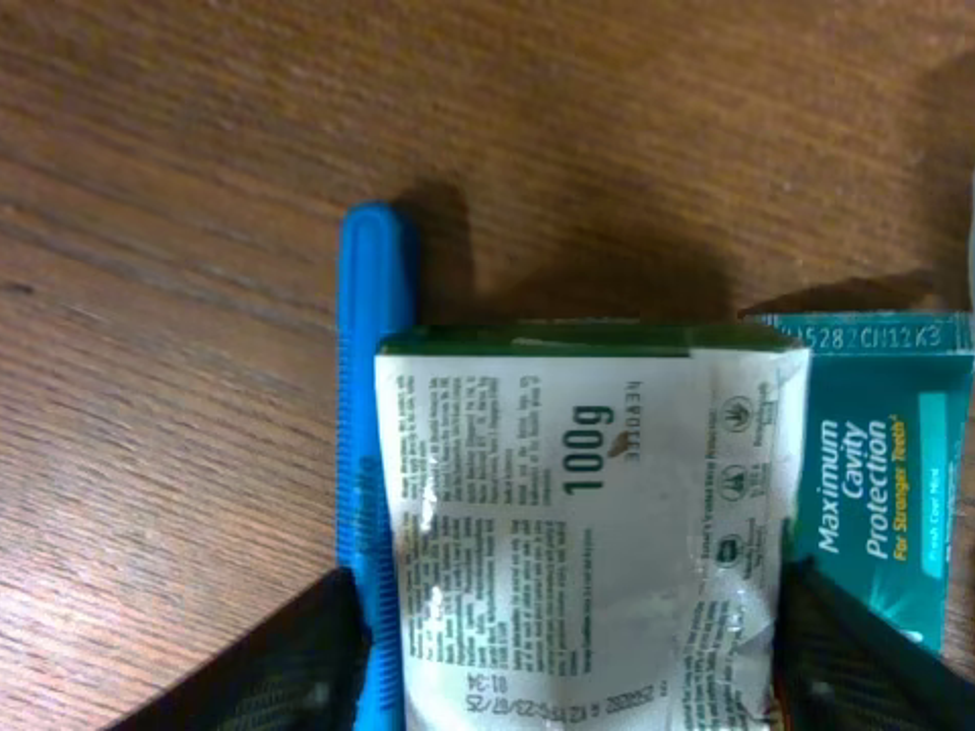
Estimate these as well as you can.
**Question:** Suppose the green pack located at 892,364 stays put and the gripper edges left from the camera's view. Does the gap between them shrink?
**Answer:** No

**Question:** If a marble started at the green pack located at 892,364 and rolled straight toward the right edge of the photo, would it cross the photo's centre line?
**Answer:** No

